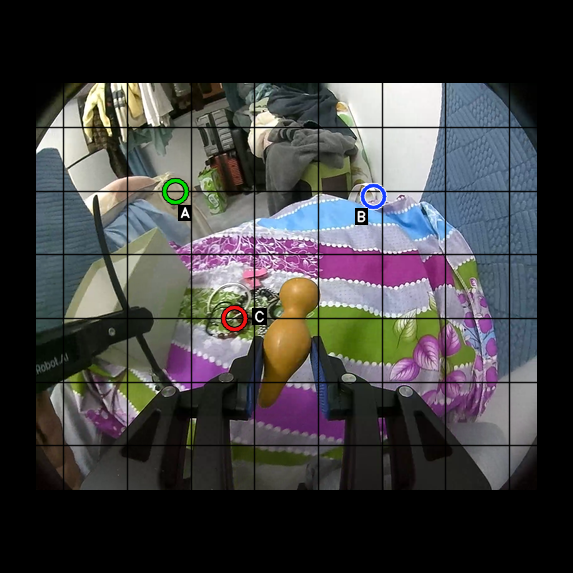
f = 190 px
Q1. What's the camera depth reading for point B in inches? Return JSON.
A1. {"value_in": 18.2}

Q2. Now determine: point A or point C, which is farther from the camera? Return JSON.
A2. {"value": "point A"}

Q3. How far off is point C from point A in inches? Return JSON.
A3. {"value_in": 29.5}

